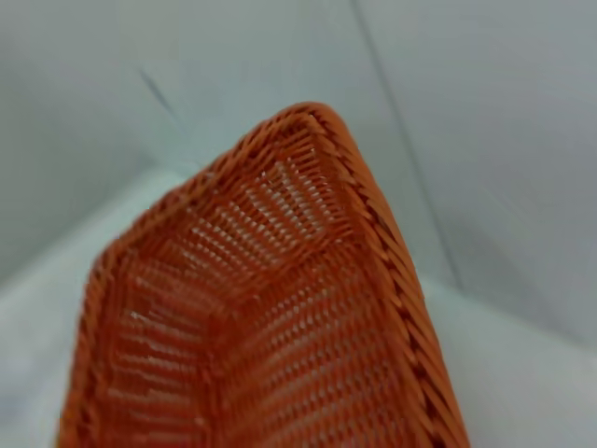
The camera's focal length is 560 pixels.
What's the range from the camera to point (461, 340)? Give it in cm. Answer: 40.8 cm.
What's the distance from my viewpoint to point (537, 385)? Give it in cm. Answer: 36.5 cm.
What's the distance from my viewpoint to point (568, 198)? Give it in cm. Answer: 28.3 cm.
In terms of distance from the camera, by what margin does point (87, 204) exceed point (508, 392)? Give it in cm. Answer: 44.8 cm.
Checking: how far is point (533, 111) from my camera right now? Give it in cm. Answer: 26.0 cm.
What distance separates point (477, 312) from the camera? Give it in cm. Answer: 41.8 cm.
